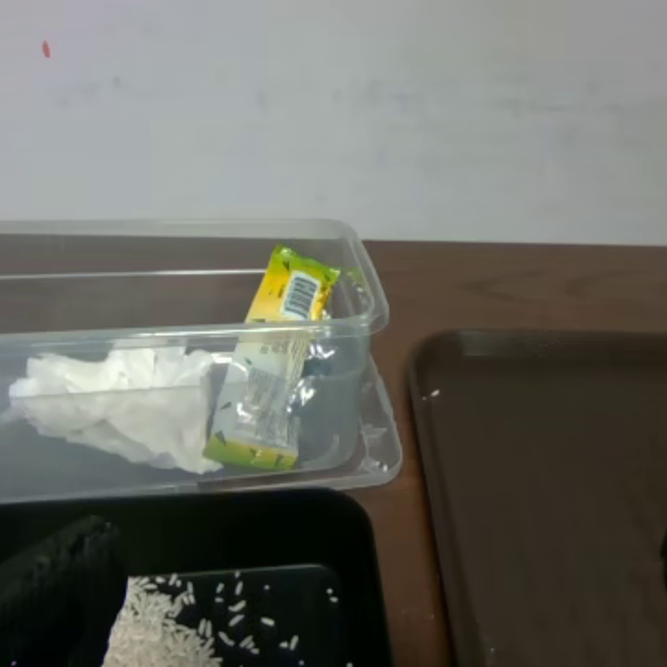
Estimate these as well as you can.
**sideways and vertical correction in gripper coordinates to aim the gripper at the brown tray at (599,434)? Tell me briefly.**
You'd move 5.1 in right and 5.9 in down.

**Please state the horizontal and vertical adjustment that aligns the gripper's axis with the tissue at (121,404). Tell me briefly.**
Move the gripper 5.8 in left and 4.2 in down.

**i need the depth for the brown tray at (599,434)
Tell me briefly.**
Around 14.8 in.

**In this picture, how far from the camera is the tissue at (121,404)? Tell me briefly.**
About 12.9 in.

